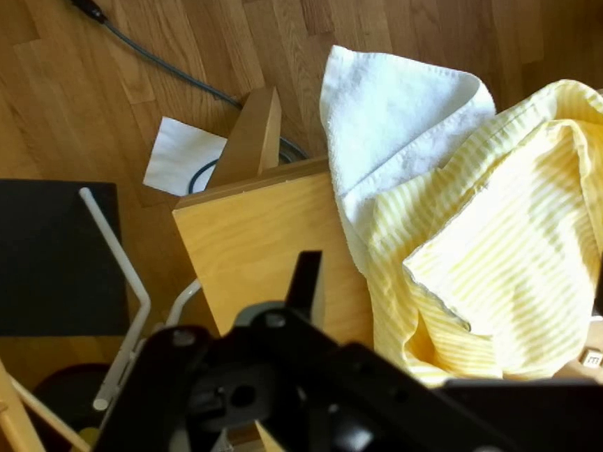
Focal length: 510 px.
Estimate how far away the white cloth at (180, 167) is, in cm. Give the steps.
Physical size ≈ 16.0 cm
Opposite edges: (171, 193), (195, 128)
Apparent size = sqrt((195 - 171)^2 + (193 - 128)^2) = 69 px
Distance from the camera = focal length * physical size / apparent size = 510 * 16.0 / 69 = 118.3 cm
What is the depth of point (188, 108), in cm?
108.7
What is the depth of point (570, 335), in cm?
41.8
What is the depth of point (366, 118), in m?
0.406
